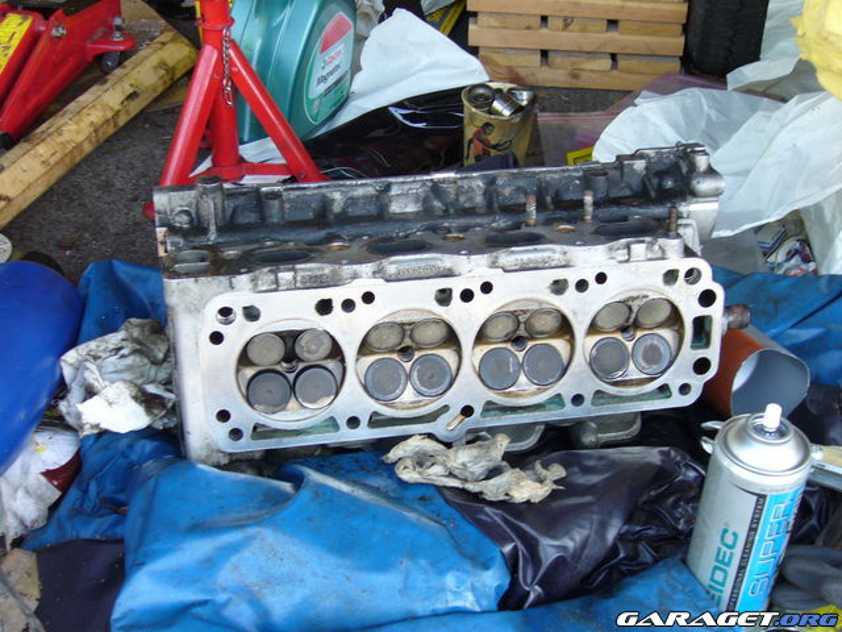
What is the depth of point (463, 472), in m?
0.947
